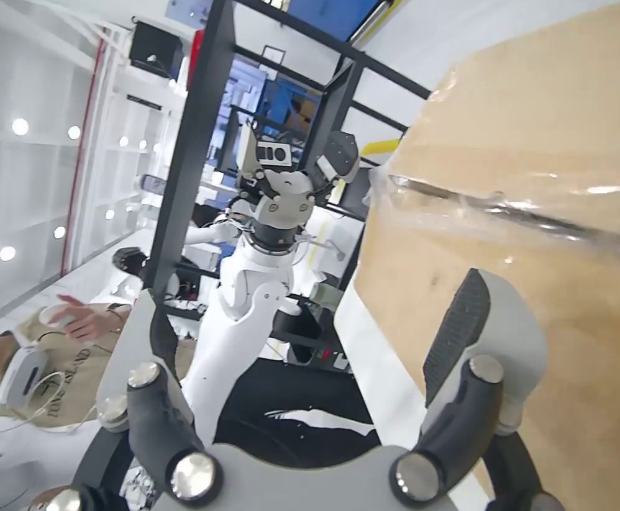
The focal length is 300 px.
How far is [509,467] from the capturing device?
71mm

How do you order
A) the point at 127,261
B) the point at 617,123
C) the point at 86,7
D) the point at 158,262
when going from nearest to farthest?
the point at 617,123, the point at 158,262, the point at 127,261, the point at 86,7

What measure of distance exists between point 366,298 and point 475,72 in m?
0.211

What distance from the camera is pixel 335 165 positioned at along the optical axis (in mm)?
334

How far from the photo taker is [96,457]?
7.0 cm

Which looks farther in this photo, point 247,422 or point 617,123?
point 247,422

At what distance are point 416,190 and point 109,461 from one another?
233 mm

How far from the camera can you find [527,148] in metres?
0.150

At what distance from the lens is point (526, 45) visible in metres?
0.177

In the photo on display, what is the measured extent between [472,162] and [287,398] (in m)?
0.909

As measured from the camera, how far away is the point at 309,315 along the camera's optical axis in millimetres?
1390

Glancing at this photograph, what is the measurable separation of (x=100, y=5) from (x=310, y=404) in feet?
11.391

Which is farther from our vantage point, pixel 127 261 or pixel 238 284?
pixel 127 261

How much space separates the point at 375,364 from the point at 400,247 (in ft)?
1.091

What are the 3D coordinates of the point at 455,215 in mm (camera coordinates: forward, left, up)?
(188, -91, 25)

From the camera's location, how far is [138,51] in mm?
2418

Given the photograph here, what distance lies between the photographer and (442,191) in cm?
20.4

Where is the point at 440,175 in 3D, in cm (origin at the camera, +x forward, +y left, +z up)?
(21.1, -9.3, 5.6)

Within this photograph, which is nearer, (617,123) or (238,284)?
(617,123)

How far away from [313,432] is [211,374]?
0.645m

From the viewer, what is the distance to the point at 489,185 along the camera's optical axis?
0.163 meters

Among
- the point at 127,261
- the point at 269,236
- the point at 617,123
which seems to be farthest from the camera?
the point at 127,261

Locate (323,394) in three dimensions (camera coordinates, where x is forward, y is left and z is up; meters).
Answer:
(0.951, -0.036, -0.446)
